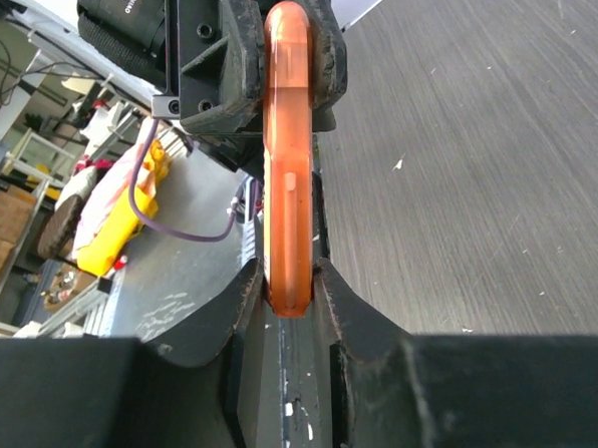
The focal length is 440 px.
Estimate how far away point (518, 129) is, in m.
0.37
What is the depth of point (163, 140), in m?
1.03
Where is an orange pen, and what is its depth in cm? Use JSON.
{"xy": [287, 107], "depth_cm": 11.2}
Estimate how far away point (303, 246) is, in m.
0.11
